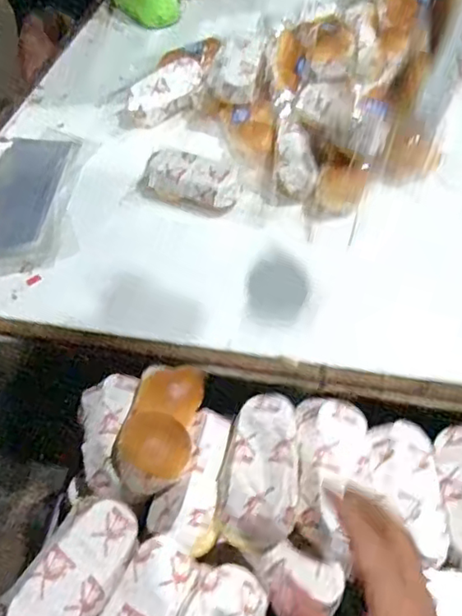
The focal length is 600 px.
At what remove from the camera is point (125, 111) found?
979mm

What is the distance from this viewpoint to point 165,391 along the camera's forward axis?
611mm

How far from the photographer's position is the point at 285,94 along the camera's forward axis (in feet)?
2.882

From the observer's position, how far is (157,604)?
1.672 feet

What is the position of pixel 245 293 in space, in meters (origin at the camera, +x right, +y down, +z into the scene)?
(0.018, -0.018, 0.737)

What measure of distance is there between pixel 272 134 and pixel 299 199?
112 millimetres

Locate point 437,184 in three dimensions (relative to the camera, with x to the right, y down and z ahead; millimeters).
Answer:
(277, -166, 810)

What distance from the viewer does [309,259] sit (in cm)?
75.7

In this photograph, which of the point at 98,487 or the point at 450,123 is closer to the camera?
the point at 98,487

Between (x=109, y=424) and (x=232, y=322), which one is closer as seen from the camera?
(x=109, y=424)

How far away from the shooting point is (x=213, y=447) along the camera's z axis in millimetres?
597

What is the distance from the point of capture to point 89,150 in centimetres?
93.4

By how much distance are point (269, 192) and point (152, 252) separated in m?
0.179

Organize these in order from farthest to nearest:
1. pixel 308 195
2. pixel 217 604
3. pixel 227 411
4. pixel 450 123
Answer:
pixel 450 123
pixel 308 195
pixel 227 411
pixel 217 604

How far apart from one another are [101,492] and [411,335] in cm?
36.5

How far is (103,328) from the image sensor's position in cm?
74.2

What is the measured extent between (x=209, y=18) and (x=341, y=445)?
1.008m

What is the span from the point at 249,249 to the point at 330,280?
0.116m

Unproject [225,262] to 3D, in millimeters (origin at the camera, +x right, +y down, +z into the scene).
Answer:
(-7, -59, 773)

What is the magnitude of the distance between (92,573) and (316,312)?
0.362m

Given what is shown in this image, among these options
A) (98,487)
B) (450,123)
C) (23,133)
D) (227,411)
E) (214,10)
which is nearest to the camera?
(98,487)

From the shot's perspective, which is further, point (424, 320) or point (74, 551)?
point (424, 320)

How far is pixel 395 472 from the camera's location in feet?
1.909
